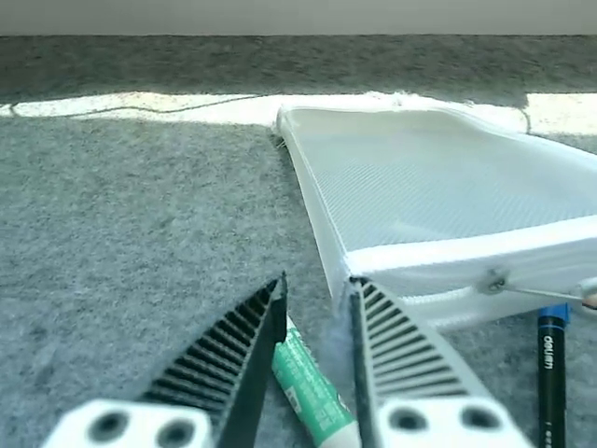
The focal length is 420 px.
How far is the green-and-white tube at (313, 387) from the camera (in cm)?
17.2
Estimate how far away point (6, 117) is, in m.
0.328
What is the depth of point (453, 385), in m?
0.079
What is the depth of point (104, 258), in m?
0.242
